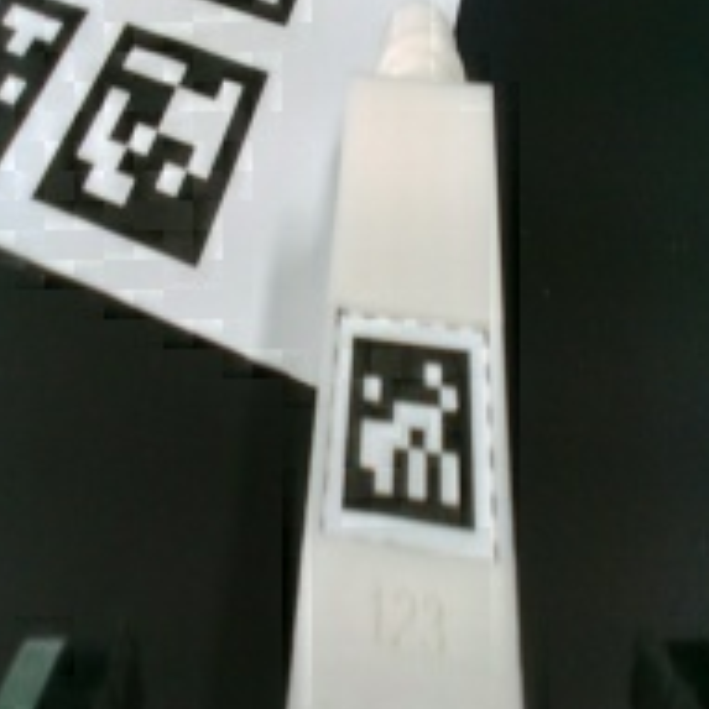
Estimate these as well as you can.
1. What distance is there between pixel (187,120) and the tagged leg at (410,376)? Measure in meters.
0.099
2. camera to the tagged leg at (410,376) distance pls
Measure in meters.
0.096
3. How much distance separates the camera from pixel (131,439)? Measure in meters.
0.126
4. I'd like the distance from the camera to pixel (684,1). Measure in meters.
0.190
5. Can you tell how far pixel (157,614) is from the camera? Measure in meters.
0.111
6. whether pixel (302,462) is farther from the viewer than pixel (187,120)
No
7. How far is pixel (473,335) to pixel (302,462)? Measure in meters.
0.043
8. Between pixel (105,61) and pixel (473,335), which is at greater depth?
pixel (105,61)
